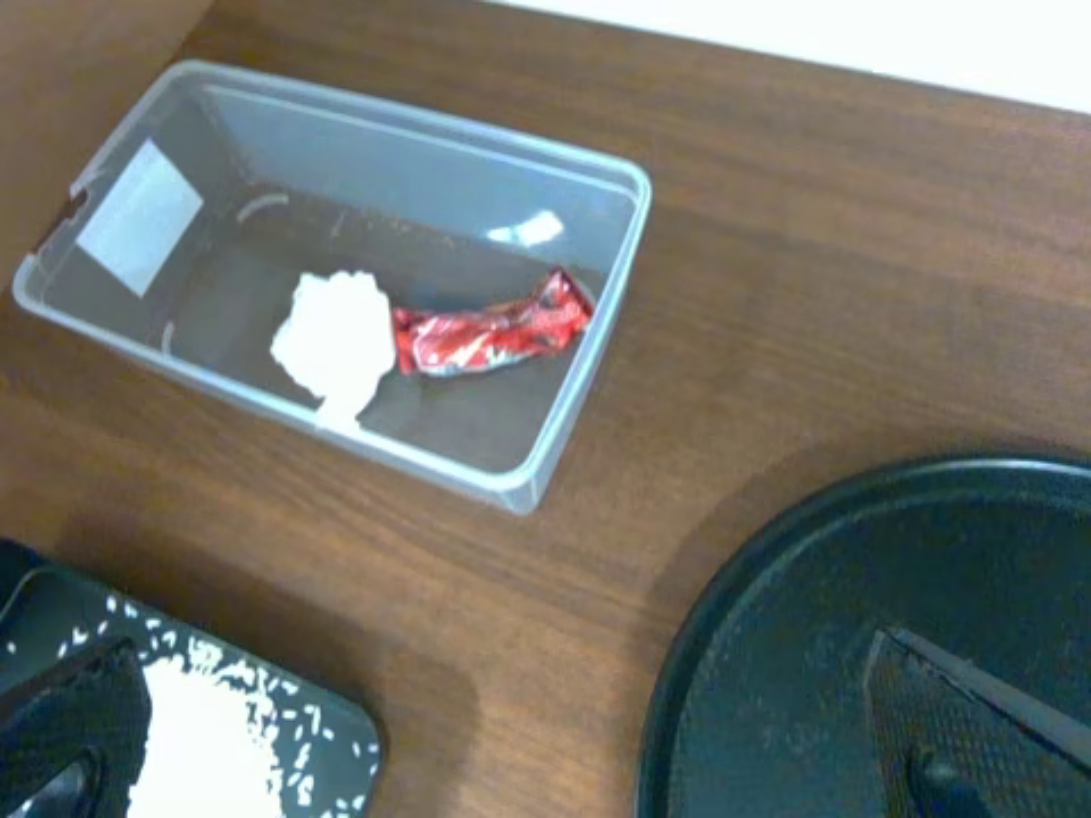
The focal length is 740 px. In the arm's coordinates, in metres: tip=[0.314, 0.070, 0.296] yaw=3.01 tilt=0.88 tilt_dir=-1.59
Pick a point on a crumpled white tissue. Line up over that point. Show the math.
Crumpled white tissue: pixel (335, 341)
Spot straight below the gripper: (589, 719)
Gap right in the image ≈ -0.145 m
Gap up in the image ≈ 0.209 m
Image right, in the arm's axes = (cos(yaw), sin(yaw)) = (cos(3.01), sin(3.01)) = (-0.991, 0.131)
Image up, in the arm's axes = (-sin(yaw), cos(yaw)) = (-0.131, -0.991)
Move = gap right × image right + gap up × image up = -0.145 × (-0.991, 0.131) + 0.209 × (-0.131, -0.991) = (0.116, -0.226) m
Target = tip + move = (0.314, 0.070) + (0.116, -0.226) = (0.430, -0.156) m
Distance to move = √(0.116² + (-0.226)²) = 0.254 m
Already lined up (within 0.02 m)? 0.254 ≥ 0.02, so no
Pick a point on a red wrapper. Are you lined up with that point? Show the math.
Red wrapper: pixel (489, 335)
Spot straight below the gripper: (589, 719)
Gap right in the image ≈ -0.049 m
Gap up in the image ≈ 0.205 m
Image right, in the arm's axes = (cos(yaw), sin(yaw)) = (cos(3.01), sin(3.01)) = (-0.991, 0.131)
Image up, in the arm's axes = (-sin(yaw), cos(yaw)) = (-0.131, -0.991)
Move = gap right × image right + gap up × image up = -0.049 × (-0.991, 0.131) + 0.205 × (-0.131, -0.991) = (0.022, -0.210) m
Target = tip + move = (0.314, 0.070) + (0.022, -0.210) = (0.336, -0.140) m
Distance to move = √(0.022² + (-0.210)²) = 0.211 m
Lined up (within 0.02 m)? 0.211 ≥ 0.02, so no
